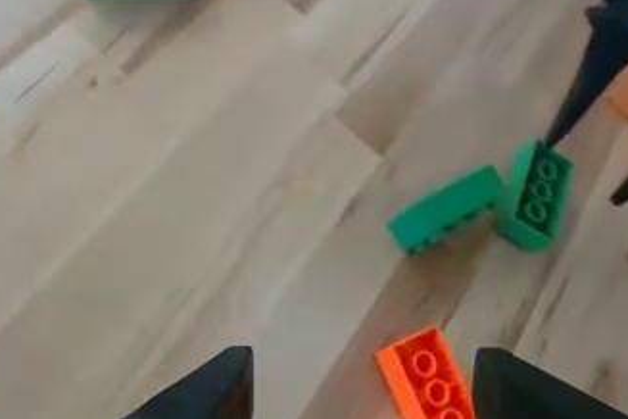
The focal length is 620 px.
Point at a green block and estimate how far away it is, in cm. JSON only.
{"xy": [448, 208], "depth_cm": 34.6}
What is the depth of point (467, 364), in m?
0.360
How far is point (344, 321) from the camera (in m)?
0.341
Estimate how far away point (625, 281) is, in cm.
42.4
